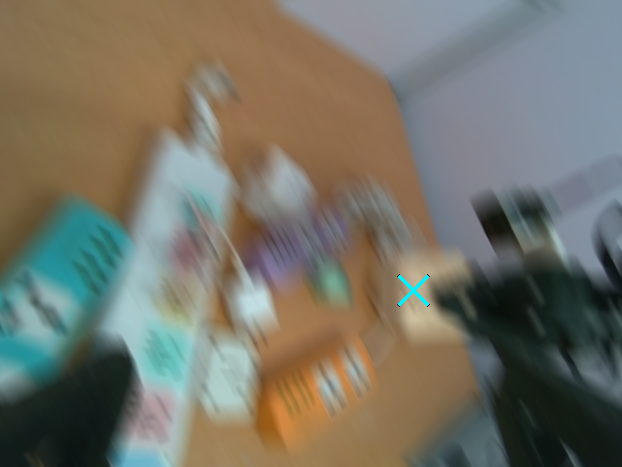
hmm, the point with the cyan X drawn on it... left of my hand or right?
right
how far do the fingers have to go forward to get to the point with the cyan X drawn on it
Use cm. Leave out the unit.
14.9
